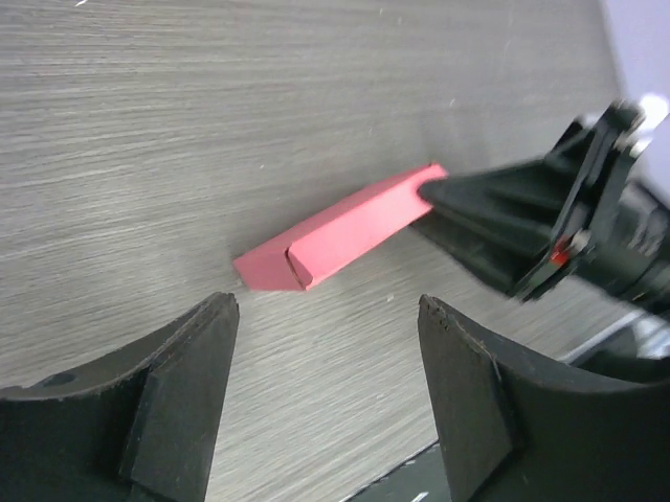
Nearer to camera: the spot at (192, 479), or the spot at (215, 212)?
the spot at (192, 479)
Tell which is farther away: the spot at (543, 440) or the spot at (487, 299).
the spot at (487, 299)
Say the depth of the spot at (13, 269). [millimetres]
217 millimeters
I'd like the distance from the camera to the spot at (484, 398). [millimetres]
85 millimeters
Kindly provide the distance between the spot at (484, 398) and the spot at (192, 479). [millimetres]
73 millimeters
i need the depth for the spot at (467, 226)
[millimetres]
246 millimeters
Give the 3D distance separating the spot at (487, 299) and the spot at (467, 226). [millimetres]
178 millimeters
